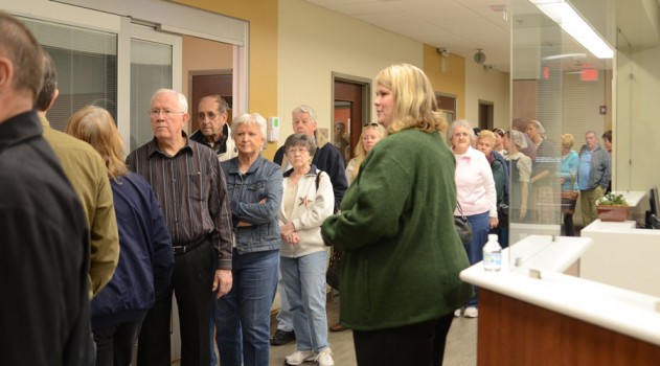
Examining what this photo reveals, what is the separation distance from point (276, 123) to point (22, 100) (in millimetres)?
4536

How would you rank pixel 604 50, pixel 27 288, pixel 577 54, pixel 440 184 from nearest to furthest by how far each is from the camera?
pixel 27 288 → pixel 440 184 → pixel 577 54 → pixel 604 50

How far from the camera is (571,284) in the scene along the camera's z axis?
2.40 metres

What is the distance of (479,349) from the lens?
8.50 ft

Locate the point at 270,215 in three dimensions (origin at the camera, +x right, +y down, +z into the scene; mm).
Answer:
(-303, 168, 3453)

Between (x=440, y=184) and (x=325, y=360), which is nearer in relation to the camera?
(x=440, y=184)

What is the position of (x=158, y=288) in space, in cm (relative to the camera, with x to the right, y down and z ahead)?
(-72, 44, 286)

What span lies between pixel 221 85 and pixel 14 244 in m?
5.30

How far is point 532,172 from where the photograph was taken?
10.1 ft

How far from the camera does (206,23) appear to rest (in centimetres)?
484

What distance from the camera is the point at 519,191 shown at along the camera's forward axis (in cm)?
298

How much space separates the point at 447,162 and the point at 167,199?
1365 millimetres

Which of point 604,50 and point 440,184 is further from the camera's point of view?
point 604,50

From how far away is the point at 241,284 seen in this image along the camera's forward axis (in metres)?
3.47

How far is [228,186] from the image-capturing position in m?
3.57

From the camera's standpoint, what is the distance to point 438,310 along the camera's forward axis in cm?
220

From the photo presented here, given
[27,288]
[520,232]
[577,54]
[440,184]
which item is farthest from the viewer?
[577,54]

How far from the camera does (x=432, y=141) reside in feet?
7.40

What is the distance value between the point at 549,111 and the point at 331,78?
3754 millimetres

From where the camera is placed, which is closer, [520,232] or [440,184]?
[440,184]

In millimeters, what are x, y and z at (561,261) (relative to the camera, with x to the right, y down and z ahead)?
(991, 339, 2910)

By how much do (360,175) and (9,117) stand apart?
1250 mm

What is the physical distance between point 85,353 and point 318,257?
9.33 ft
